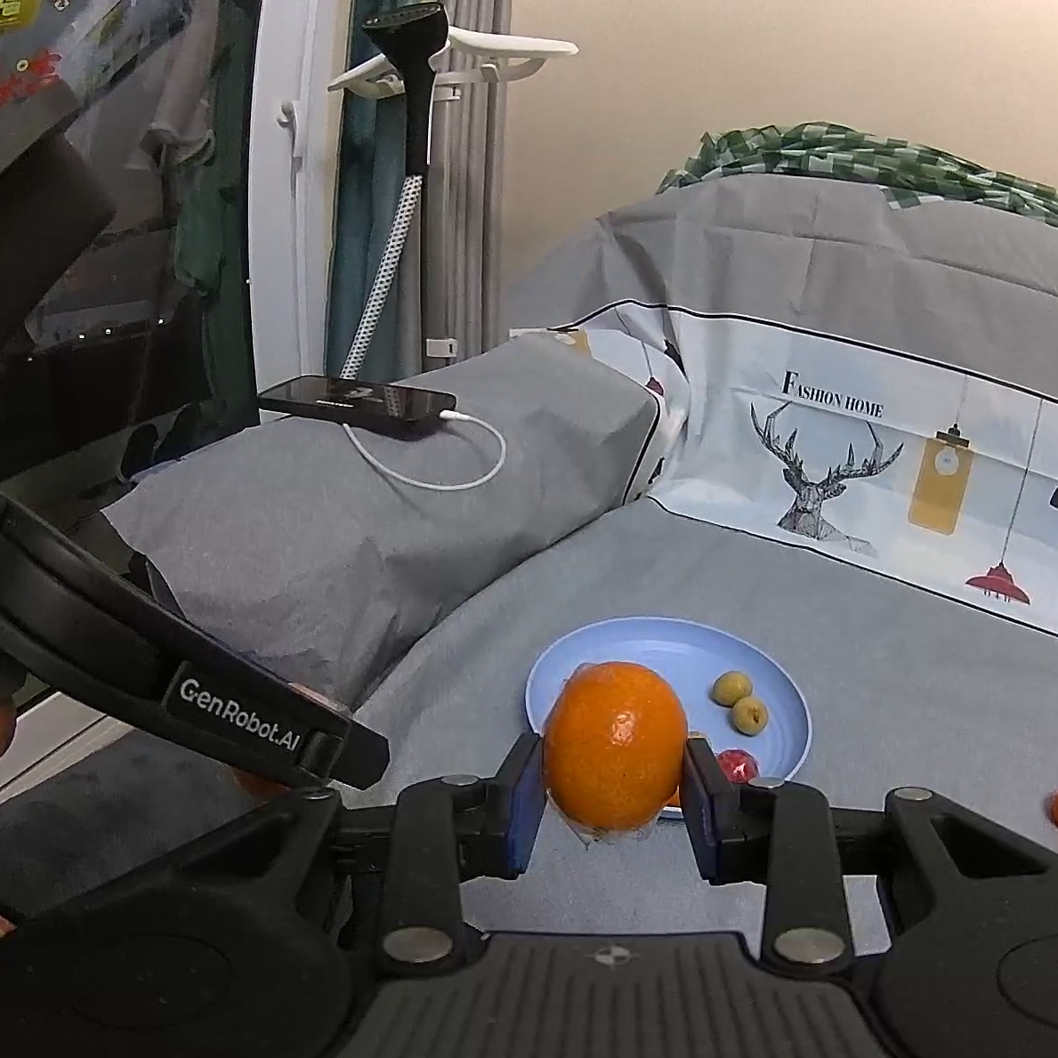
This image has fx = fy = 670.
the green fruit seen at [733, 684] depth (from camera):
48cm.
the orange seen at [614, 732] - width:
3cm.
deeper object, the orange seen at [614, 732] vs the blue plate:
The blue plate.
